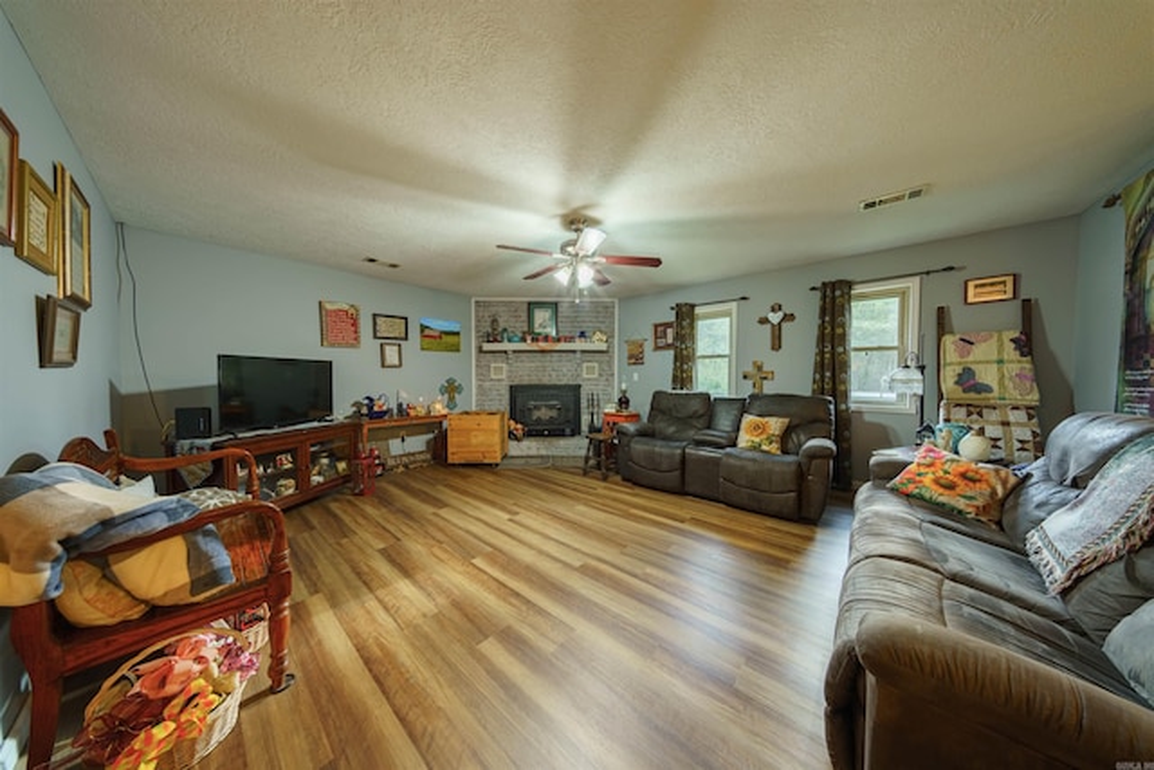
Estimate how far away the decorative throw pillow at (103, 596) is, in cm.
103.7
